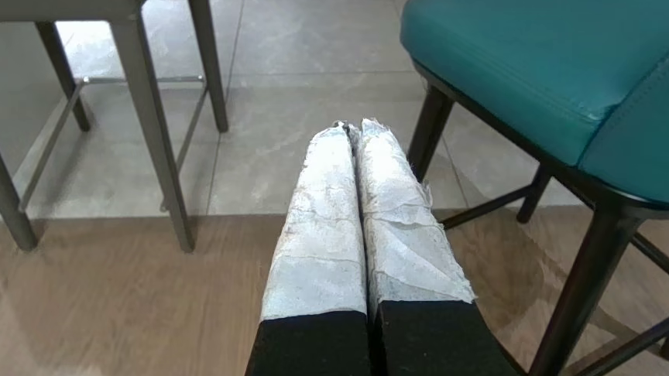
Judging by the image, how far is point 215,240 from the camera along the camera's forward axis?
1119 millimetres

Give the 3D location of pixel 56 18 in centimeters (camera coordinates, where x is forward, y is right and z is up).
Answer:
(70.8, -40.9, 25.0)

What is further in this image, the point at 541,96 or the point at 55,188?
the point at 55,188

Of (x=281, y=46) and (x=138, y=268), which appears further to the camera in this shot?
(x=281, y=46)

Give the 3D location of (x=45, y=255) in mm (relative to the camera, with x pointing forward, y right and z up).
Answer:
(1067, -630, -148)

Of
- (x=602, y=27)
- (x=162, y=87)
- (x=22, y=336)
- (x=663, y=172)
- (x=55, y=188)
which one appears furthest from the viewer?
(x=162, y=87)

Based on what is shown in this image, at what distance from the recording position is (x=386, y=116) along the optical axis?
1477 millimetres

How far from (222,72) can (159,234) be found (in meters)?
0.697

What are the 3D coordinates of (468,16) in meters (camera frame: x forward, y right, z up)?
(0.566, 0.149, 0.192)

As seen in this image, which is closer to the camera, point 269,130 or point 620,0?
point 620,0

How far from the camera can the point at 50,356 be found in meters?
0.911

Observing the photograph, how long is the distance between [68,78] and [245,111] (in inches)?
18.91

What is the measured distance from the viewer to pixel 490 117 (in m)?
0.549

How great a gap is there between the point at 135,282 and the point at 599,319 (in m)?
0.928

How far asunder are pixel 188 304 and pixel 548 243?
2.572 ft

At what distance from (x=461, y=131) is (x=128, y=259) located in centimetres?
92.5

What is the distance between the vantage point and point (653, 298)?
3.426 ft

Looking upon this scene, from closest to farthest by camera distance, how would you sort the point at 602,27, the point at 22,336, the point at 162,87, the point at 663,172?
1. the point at 663,172
2. the point at 602,27
3. the point at 22,336
4. the point at 162,87

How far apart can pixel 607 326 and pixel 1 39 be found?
1.496 meters

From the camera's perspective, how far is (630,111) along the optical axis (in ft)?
1.327

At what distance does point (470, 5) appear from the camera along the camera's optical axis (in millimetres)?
583

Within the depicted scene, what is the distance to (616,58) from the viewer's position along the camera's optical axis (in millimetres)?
490

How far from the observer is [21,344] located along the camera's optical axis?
92.2cm
